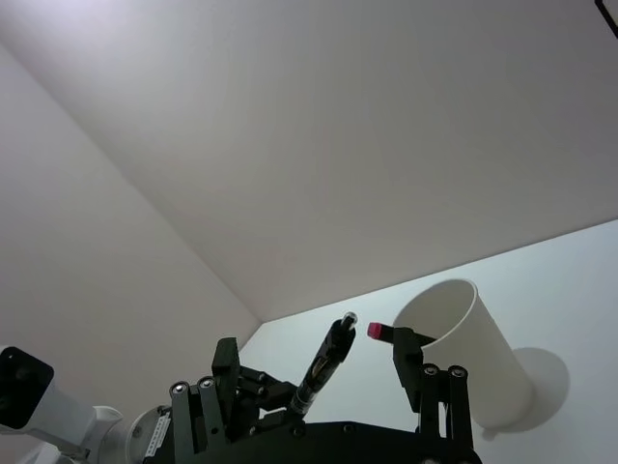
How much distance lies between the spot at pixel x=391, y=89 and the spot at pixel x=152, y=305, point to point? (in millimeters) Just the number.
720
is the camera less than 300 millimeters away from the spot at pixel x=551, y=62
Write 1 for yes and 0 for no.
0
I want to know how far the spot at pixel x=22, y=189 is from the camera. (in millimeters) Just the number.
808
Along the viewing direction, how far away is the spot at pixel x=464, y=161? (in millimeters) Just the number.
499
Which of the two, the spot at pixel x=385, y=32 or the spot at pixel x=95, y=204, is further from the camera?
spot at pixel x=95, y=204
depth of the spot at pixel x=152, y=305
(in millimeters) Just the number.
897
Guess how far the spot at pixel x=391, y=89 is from the lens. (in millimeters) Just the number.
492
how far apart the spot at pixel x=551, y=62 and the spot at pixel x=385, y=32
(in millimeters) Just the number.
182
